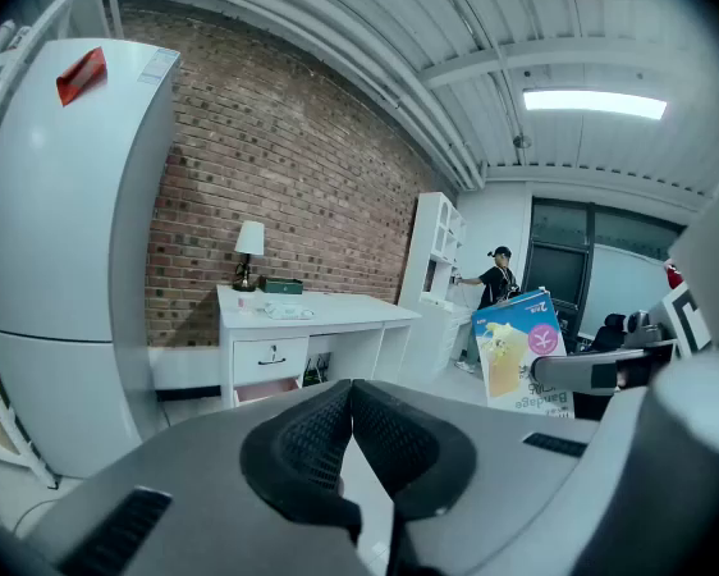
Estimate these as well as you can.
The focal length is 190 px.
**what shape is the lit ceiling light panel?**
long rectangle

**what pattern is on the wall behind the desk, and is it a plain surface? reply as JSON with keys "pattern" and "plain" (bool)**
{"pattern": "brick", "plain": false}

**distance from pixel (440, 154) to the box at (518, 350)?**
3.02m.

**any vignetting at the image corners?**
yes, corners go dark

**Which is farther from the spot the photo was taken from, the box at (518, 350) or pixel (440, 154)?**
Pixel (440, 154).

